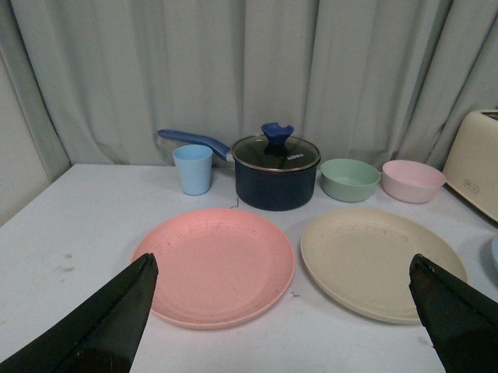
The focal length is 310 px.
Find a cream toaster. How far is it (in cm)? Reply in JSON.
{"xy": [471, 167], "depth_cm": 60.0}
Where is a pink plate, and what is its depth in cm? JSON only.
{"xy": [226, 259], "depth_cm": 46.1}
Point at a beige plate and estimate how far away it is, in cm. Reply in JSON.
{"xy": [359, 252], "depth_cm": 48.0}
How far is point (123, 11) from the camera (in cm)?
52.8
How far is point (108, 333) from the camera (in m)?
0.073
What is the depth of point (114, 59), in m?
0.572
